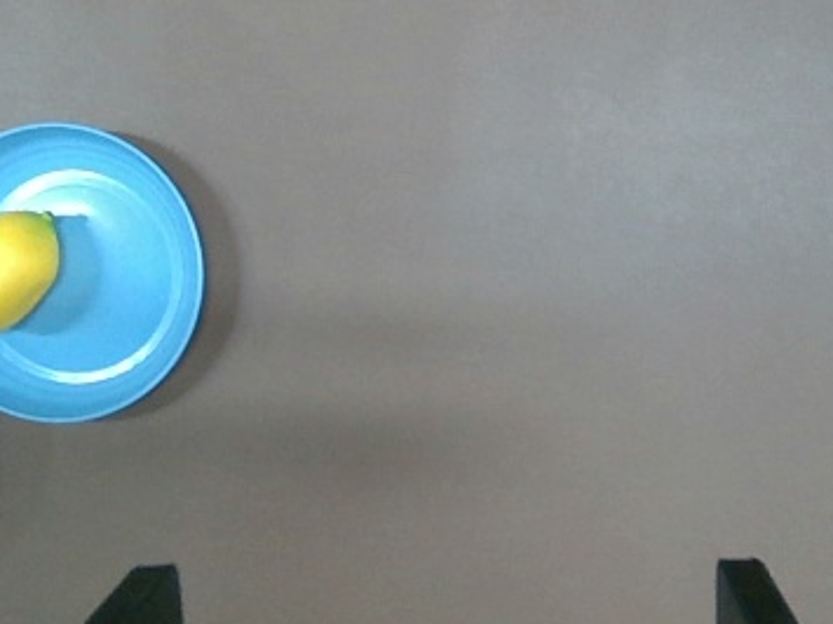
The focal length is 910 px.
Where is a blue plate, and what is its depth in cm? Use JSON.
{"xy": [113, 327], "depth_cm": 61.3}
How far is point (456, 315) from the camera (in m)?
0.61
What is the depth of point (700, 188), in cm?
60.6
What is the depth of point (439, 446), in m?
0.62
